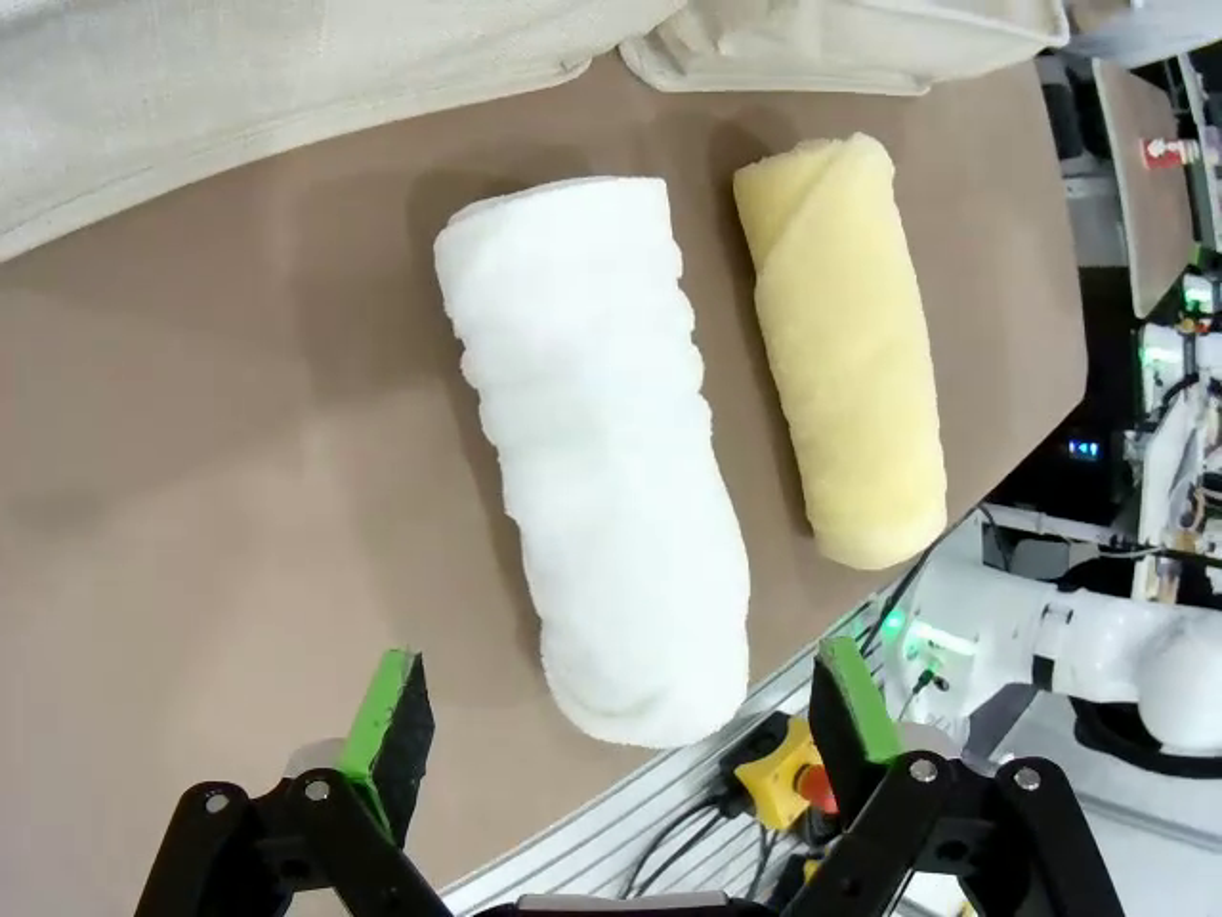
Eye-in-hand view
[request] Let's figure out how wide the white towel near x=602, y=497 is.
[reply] 0.075 metres
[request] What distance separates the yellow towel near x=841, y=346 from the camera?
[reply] 0.300 metres
